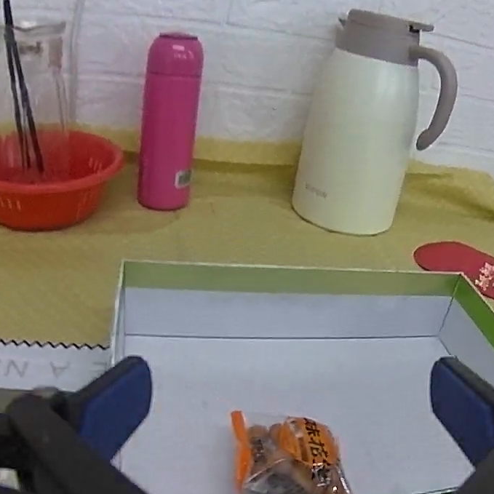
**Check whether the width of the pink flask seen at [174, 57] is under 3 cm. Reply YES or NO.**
NO

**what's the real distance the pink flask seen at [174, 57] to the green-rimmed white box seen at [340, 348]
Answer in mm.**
Roughly 341 mm.

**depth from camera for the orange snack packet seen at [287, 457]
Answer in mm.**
Maybe 273 mm.

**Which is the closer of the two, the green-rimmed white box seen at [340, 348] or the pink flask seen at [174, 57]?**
The green-rimmed white box is closer to the camera.

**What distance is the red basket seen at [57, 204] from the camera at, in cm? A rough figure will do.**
Depth: 49 cm.

